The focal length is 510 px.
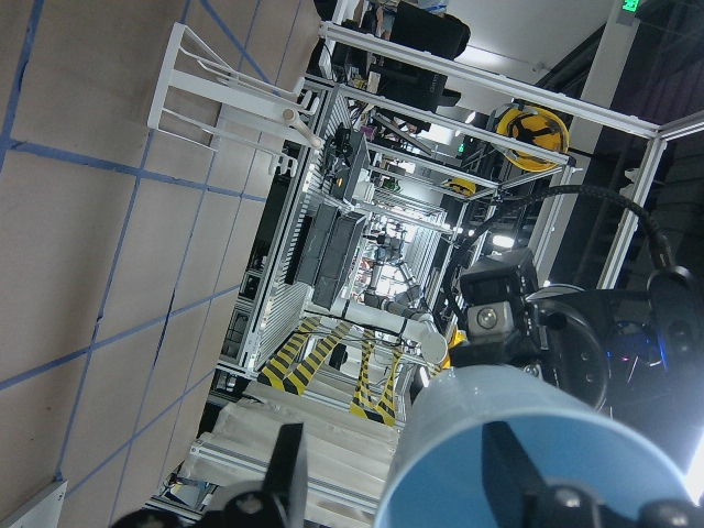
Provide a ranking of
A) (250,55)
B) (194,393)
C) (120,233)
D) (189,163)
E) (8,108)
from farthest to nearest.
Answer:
(194,393)
(250,55)
(189,163)
(120,233)
(8,108)

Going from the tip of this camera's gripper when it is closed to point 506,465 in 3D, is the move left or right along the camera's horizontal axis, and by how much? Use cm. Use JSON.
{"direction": "right", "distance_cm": 2.6}

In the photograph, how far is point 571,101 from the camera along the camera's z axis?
129.5cm

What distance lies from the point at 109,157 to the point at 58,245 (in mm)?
114

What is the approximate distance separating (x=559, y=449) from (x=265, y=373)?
196.2 cm

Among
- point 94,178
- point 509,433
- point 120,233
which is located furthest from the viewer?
point 120,233

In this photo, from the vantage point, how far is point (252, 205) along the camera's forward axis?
1.233 m

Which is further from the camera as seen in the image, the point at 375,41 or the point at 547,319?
the point at 375,41

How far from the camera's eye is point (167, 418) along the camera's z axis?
1.113m

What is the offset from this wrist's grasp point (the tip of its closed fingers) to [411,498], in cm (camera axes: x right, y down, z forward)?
(0.7, 2.2, 1.4)

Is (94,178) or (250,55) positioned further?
(250,55)

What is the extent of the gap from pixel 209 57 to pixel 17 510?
0.648m

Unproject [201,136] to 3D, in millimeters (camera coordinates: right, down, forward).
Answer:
(-244, -206, 813)

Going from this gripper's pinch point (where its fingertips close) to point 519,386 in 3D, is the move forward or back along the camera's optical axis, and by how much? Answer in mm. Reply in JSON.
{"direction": "forward", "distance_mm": 20}

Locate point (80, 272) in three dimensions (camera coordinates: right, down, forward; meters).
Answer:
(-0.319, 0.007, 0.593)

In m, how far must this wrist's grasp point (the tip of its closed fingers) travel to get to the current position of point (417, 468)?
0.021

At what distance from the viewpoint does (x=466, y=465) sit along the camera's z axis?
0.184 m

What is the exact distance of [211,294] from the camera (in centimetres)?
114.3

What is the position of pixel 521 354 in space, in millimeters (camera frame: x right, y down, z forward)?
(80, 42, 244)

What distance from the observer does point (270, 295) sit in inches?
74.80

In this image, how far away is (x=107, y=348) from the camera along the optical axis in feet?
2.363

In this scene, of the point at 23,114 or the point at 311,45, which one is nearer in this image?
the point at 23,114

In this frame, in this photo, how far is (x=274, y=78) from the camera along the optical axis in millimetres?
1092

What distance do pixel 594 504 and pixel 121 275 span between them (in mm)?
696

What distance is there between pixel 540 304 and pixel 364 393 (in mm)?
1929

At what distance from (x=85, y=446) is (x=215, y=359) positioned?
599 millimetres

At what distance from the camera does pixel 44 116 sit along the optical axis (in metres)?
0.454
